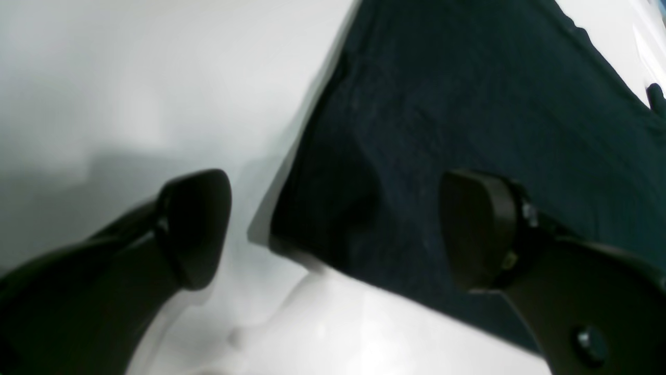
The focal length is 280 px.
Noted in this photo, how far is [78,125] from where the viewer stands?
107 mm

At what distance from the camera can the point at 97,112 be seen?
0.110 meters

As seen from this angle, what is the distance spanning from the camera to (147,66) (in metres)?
0.120

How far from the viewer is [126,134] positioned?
0.112m

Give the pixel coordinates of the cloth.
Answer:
[469, 104]

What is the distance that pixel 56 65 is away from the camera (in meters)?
0.108
